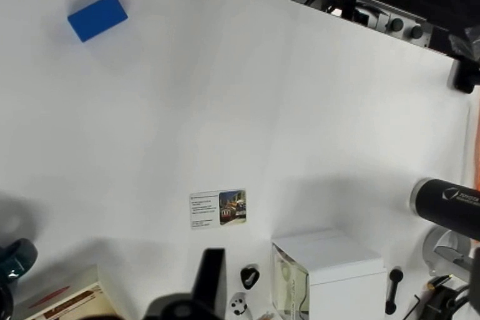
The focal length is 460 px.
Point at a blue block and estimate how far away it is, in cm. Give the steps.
Pixel: (103, 13)
Endpoints: (74, 29), (121, 5)
Span in pixels = sqrt((121 - 74)^2 + (29 - 5)^2) = 53 px
Actual span ≈ 6.0 cm
Depth = focal length * actual span / span in pixels = 460 * 6.0 / 53 = 52.1 cm
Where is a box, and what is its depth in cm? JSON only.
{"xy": [328, 279], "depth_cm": 59.6}
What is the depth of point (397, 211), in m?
0.782
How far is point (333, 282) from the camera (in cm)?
60.1
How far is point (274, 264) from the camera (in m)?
0.705
